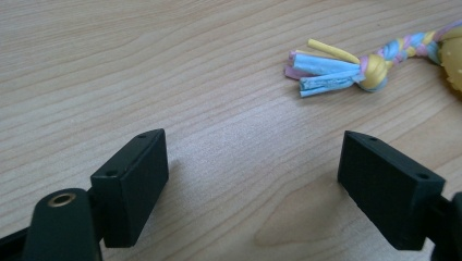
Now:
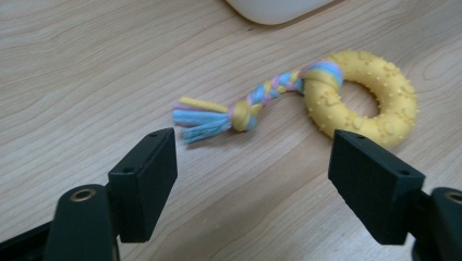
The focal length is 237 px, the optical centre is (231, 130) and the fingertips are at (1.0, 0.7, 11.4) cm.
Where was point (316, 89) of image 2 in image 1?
out of view
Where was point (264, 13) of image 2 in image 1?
out of view
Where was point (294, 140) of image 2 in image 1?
[430, 109]
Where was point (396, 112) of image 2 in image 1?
out of view
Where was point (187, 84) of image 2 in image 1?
[295, 39]
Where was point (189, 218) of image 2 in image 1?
[310, 179]
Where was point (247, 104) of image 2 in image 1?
[382, 58]
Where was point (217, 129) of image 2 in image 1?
[346, 81]
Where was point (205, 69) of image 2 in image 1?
[314, 26]
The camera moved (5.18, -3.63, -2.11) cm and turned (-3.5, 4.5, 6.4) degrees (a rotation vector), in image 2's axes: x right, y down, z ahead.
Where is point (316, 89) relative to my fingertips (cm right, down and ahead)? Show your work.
Same point in image 1: out of view, so can't triangulate
Depth ≈ 14.3 cm
Right of the camera = (x - centre x) × depth / focal length = (316 - 231) × 14.3 / 237 = 5.1 cm
Down from the camera = (y - centre y) × depth / focal length = (89 - 130) × 14.3 / 237 = -2.5 cm
Offset = (right, down, depth) - fingertips = (5.1, -2.5, 14.3) - (1.0, 0.7, 11.4) = (4.1, -3.2, 2.9) cm
Would the fingertips close on that exact spot? no
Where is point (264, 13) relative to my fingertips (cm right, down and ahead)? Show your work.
Same point in image 1: out of view, so can't triangulate
Depth ≈ 17.3 cm
Right of the camera = (x - centre x) × depth / focal length = (264 - 231) × 17.3 / 237 = 2.4 cm
Down from the camera = (y - centre y) × depth / focal length = (13 - 130) × 17.3 / 237 = -8.5 cm
Offset = (right, down, depth) - fingertips = (2.4, -8.5, 17.3) - (1.0, 0.7, 11.4) = (1.4, -9.2, 5.9) cm
Would the fingertips close on that exact spot? no
